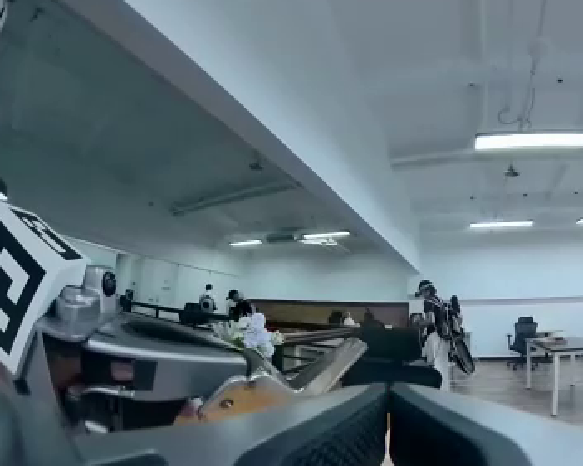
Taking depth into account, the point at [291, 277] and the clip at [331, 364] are 6.46 metres apart.
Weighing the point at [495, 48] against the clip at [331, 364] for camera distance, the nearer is the clip at [331, 364].
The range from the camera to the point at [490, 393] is 2.26 metres.
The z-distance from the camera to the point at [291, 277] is 6.55 metres.
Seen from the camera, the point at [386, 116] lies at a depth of 2.99 metres.
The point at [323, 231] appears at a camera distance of 5.83 metres.
